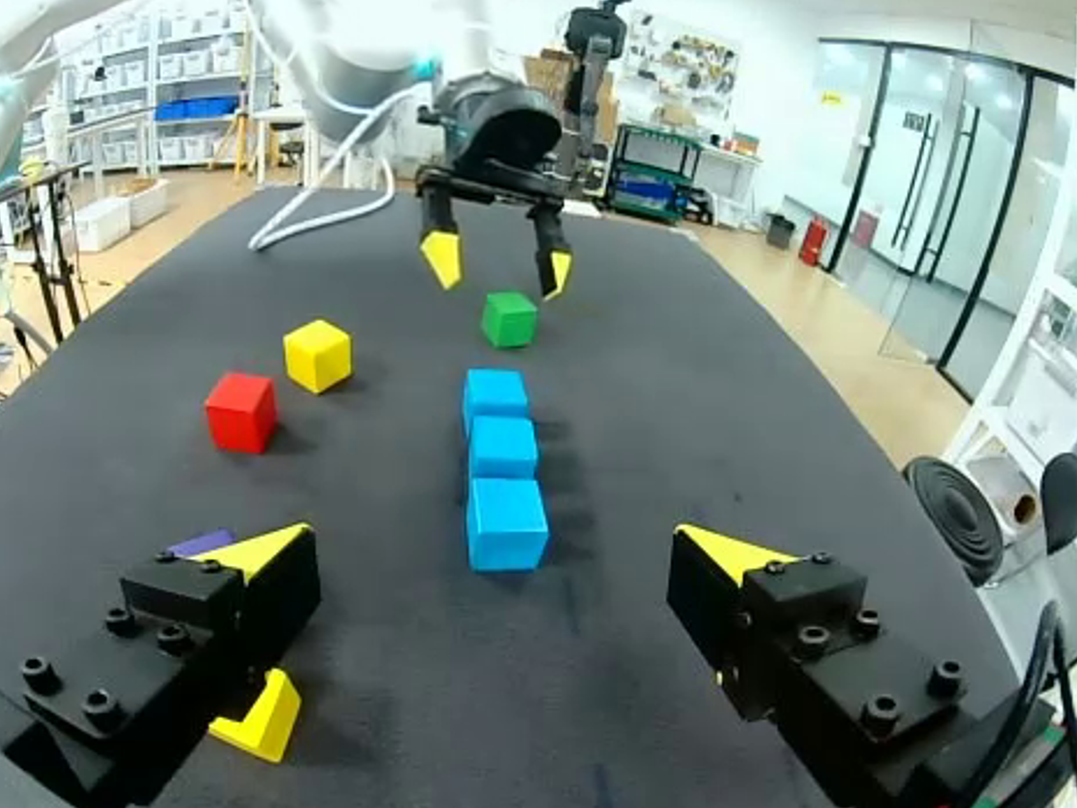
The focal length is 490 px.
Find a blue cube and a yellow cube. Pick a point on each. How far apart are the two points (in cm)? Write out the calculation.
Blue cube: at (504, 511), depth ~ 19.7 cm
Yellow cube: at (319, 349), depth ~ 27.3 cm
Gap across the image ~ 13.0 cm
Depth gap = 27.3 - 19.7 = 7.6 cm
Distance = sqrt(gap across the image**2 + depth gap**2) = sqrt(13.0**2 + 7.6**2) = 15.1 cm
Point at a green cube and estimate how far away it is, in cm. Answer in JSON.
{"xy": [509, 319], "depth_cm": 35.4}
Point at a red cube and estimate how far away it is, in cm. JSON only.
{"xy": [242, 402], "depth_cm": 22.2}
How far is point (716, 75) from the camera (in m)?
3.750
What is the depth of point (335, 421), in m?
0.268
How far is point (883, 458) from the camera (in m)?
0.311
